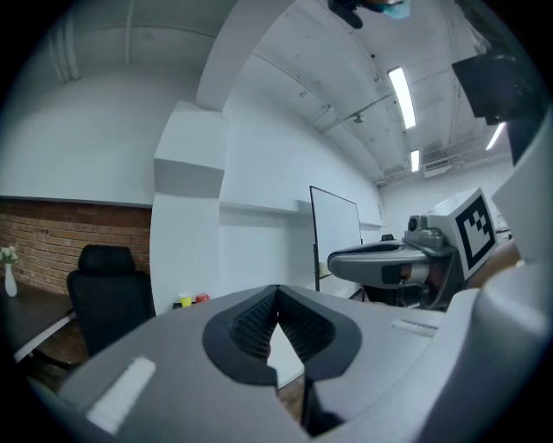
Is the point at (376, 171) less than 2 m from the camera? Answer yes or no.
=> no
Is it the point at (215, 116) or the point at (163, 273) that's farther from the camera?
=> the point at (215, 116)
what depth is the point at (337, 192) at
=> 1.90 m
Okay, the point at (315, 157) versus the point at (268, 135): which one's closer to the camera?
=> the point at (268, 135)
The point at (163, 273) and the point at (268, 135): distance?
=> 1.51 m
Tell me the distance from the camera to the point at (301, 152).
=> 1.55 m
How far is the point at (301, 152) from the point at (215, 116)?
=> 1.13 m
